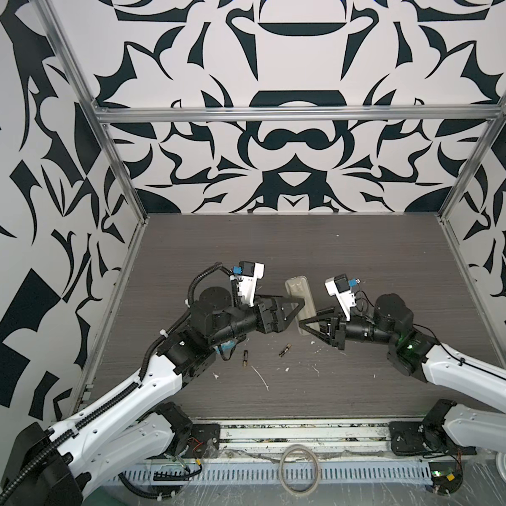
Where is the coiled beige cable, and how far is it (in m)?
(299, 445), 0.768 m
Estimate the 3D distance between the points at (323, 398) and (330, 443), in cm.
10.1
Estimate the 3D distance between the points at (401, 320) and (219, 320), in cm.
32.9
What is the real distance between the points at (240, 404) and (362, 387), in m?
0.318
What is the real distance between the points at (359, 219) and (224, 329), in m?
0.815
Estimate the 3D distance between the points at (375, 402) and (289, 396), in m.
0.217
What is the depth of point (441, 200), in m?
1.238
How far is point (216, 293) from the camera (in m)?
0.571
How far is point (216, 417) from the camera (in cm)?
79.1
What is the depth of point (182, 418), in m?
0.670
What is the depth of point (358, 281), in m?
0.668
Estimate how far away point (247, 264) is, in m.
0.653
